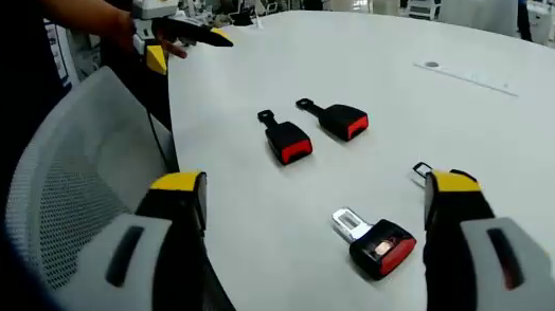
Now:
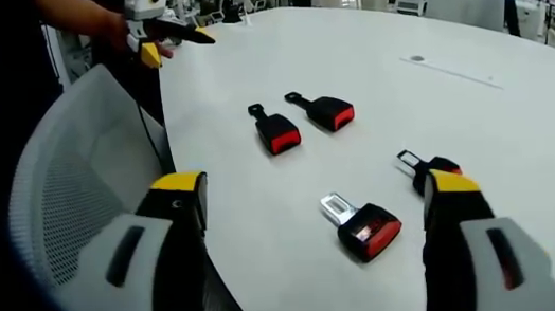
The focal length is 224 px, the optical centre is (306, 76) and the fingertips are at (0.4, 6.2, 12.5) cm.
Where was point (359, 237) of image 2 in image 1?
[372, 256]
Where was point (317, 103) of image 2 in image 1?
[329, 110]
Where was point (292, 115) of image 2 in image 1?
[304, 123]
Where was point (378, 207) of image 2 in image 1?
[392, 224]
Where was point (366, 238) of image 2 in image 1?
[380, 257]
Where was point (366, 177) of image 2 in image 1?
[380, 190]
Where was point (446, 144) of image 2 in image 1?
[462, 153]
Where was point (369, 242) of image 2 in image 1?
[382, 261]
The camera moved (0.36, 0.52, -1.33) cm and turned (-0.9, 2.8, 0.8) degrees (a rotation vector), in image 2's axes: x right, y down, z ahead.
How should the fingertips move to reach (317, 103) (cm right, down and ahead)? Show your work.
In image 1: (329, 110)
Lens distortion: small
Without the rotation = (329, 110) rotated by (0.9, -2.8, -0.8) degrees = (318, 106)
Disparity in y = 106 − 103 = 3 px, too small to triangulate
Depth ≈ 37.4 cm
Right of the camera = (x − centre x) × depth ÷ focal length = (317 − 306) × 37.4 ÷ 224 = 1.8 cm
Down from the camera = (y − centre y) × depth ÷ focal length = (103 − 76) × 37.4 ÷ 224 = 4.5 cm
From the fingertips = (right, down, depth) − fingertips = (1.8, 4.5, 37.4) − (0.4, 6.2, 12.5) = (1.4, -1.7, 24.9) cm
Would closing now pinch that exact spot? no
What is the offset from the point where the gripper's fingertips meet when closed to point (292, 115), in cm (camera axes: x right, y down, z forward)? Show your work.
In image 1: (304, 123)
Lens distortion: small
Without the rotation = (304, 123) rotated by (0.9, -2.8, -0.8) degrees = (294, 120)
Disparity in y = 120 − 115 = 5 px, too small to triangulate
Depth ≈ 39.4 cm
Right of the camera ≈ -2.5 cm
Down from the camera ≈ 7.1 cm
From the fingertips = (right, down, depth) − fingertips = (-2.5, 7.1, 39.4) − (0.4, 6.2, 12.5) = (-2.9, 0.9, 26.9) cm
Would closing now pinch that exact spot? no
